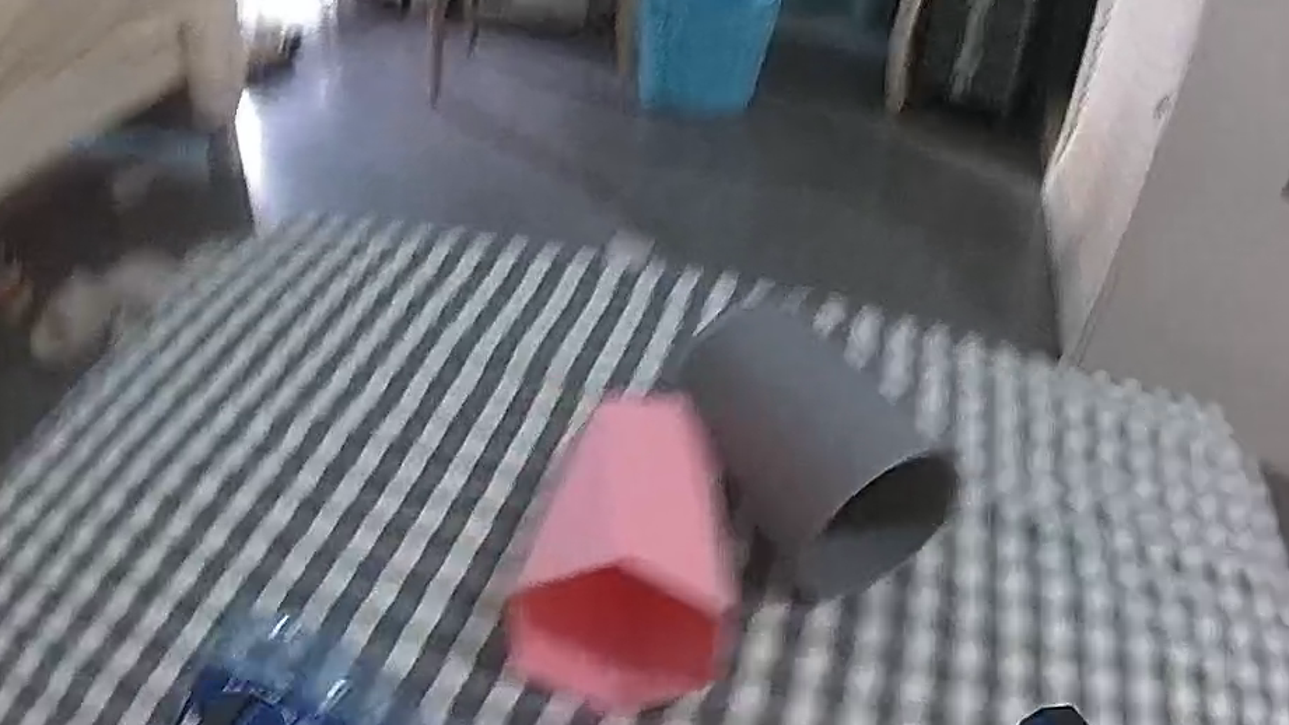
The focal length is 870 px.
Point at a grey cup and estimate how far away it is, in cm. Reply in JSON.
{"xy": [834, 472], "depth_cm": 27.5}
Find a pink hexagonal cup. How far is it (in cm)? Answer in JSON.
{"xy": [624, 592], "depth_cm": 24.3}
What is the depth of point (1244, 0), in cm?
77.6
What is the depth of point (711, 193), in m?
1.662
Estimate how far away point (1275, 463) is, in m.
1.165
